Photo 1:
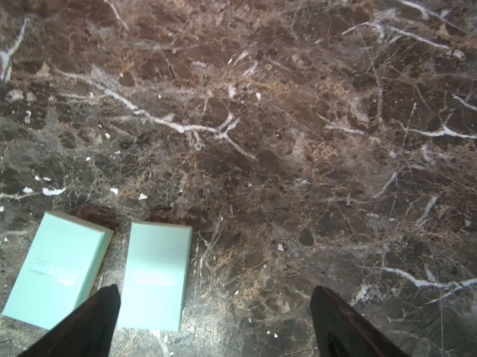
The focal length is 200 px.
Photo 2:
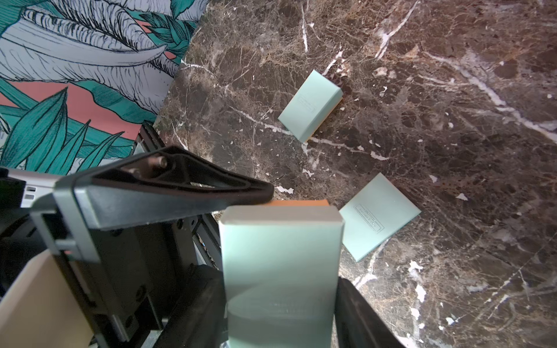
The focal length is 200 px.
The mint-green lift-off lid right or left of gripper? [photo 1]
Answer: Left.
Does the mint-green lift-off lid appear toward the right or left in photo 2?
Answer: Right.
